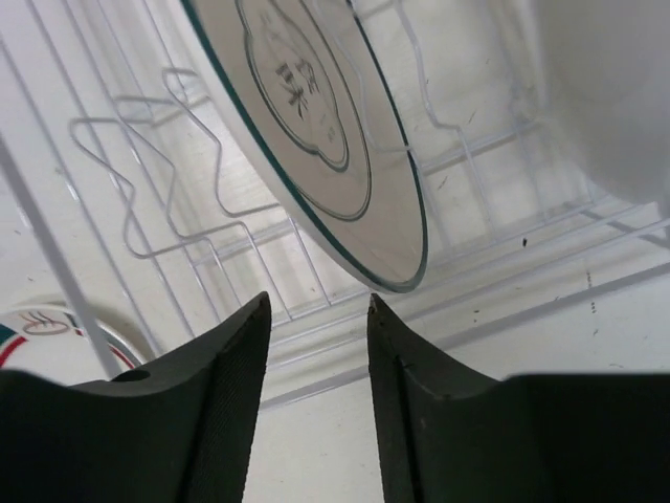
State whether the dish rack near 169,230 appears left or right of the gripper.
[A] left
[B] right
[A] left

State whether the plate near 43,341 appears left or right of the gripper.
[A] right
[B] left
[B] left

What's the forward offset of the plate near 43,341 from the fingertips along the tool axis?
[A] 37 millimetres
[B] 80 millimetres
[B] 80 millimetres

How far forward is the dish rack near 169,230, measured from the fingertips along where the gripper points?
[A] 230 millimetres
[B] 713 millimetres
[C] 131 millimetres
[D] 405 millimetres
[C] 131 millimetres

